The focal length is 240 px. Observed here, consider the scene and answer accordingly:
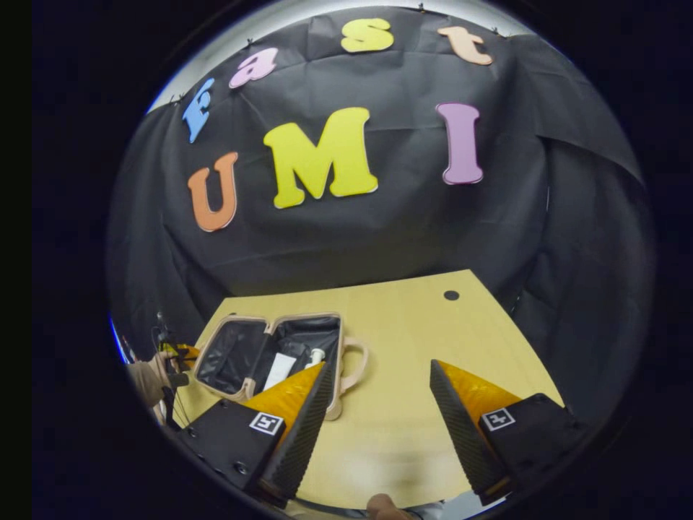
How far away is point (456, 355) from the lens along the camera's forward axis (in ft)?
1.476

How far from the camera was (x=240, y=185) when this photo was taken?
0.711m

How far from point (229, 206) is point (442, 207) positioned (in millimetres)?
758

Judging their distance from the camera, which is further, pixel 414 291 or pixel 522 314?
pixel 522 314

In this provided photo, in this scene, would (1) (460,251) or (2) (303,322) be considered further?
(1) (460,251)

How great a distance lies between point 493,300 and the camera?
0.589m

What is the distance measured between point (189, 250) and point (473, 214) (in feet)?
3.808

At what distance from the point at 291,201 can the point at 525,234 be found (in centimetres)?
87.5

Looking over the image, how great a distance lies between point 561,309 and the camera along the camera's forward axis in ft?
2.023

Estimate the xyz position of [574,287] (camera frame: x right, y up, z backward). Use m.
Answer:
(0.887, -0.122, -0.549)

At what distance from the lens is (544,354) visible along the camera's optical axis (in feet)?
2.305

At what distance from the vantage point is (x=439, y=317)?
589 millimetres

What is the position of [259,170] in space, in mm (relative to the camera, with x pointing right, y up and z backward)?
(-306, 342, -681)

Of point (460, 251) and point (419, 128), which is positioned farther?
point (460, 251)

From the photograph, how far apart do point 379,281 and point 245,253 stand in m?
0.526

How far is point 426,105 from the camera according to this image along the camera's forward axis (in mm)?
520

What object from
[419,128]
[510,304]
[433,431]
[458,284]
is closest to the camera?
[433,431]

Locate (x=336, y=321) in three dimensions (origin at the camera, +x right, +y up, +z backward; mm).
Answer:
(-30, -192, -606)

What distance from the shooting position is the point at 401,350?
0.513 m

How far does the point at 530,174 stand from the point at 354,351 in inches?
35.23

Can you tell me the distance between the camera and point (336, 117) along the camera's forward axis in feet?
1.898

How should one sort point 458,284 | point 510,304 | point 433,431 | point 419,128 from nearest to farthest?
point 433,431, point 419,128, point 458,284, point 510,304

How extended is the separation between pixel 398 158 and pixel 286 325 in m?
0.653
